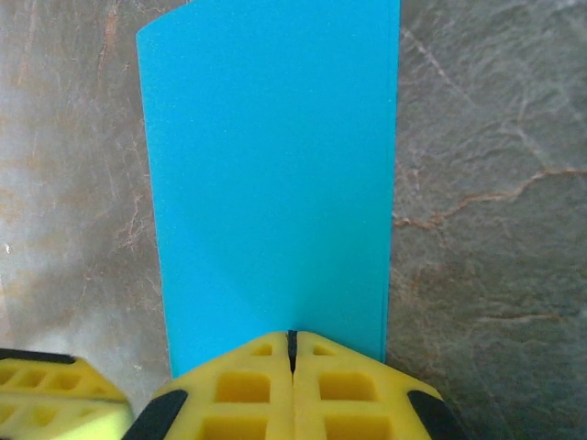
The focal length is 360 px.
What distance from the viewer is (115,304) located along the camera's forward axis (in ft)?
0.635

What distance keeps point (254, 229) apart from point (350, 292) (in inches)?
1.30

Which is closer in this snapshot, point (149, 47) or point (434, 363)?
point (434, 363)

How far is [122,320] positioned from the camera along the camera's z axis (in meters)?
0.189

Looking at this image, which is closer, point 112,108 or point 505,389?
point 505,389

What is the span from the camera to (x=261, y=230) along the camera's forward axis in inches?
3.79

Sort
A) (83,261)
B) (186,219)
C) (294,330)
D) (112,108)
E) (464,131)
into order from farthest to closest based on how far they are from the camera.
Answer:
(83,261), (112,108), (186,219), (294,330), (464,131)

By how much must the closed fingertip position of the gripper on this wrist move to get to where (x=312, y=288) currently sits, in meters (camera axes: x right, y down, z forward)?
(0.003, -0.018, -0.006)

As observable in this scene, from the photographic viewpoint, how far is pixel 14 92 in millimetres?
287

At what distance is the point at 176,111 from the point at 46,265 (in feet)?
0.861

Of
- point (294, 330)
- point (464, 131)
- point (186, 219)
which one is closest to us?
point (464, 131)

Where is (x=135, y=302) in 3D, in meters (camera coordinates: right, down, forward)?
(-0.078, 0.042, 0.173)

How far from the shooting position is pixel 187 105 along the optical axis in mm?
112

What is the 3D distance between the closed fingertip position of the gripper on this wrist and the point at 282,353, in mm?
16

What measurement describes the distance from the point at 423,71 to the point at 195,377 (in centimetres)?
7.1

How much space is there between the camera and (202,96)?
107mm

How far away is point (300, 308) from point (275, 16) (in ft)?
0.231

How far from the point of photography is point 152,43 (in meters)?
0.123

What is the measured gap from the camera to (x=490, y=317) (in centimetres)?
6.1

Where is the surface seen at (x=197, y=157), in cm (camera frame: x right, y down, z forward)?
(-3.1, -1.9, 11.3)

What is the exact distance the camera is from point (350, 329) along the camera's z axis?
8.2cm

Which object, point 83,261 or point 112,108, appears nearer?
point 112,108

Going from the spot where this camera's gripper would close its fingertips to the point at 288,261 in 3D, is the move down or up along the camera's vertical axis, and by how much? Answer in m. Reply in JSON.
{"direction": "up", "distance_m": 0.024}

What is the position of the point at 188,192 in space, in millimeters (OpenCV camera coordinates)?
(-36, -8, 119)

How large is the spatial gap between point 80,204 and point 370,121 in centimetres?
20.0

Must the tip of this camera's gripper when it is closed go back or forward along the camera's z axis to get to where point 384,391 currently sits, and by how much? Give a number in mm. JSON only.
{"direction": "back", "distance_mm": 29}

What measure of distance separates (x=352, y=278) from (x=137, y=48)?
0.387ft
